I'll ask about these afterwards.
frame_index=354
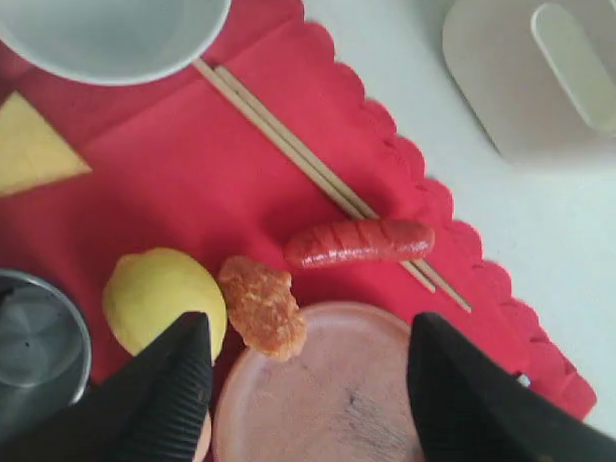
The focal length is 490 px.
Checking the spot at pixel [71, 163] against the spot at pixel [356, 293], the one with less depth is the spot at pixel [71, 163].
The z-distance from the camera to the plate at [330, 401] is 31.6cm.
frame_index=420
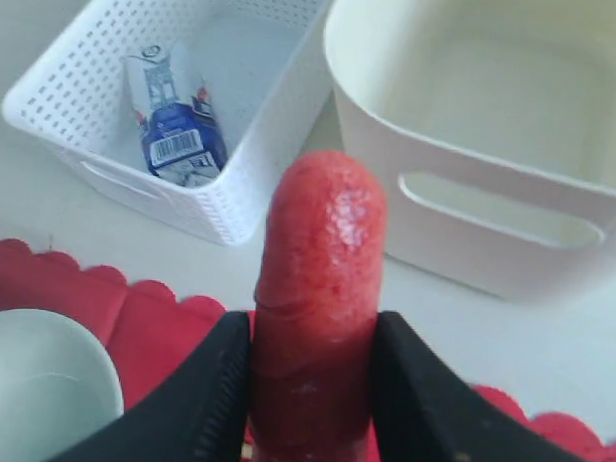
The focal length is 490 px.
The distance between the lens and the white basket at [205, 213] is 27.1cm.
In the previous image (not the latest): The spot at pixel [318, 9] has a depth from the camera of 33.8cm.
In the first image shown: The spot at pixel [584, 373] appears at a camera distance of 38.0cm.
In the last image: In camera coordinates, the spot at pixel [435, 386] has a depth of 7.7cm.
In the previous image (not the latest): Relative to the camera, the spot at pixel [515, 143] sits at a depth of 33.5cm.
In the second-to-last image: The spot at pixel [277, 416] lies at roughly 30.6cm from the camera.
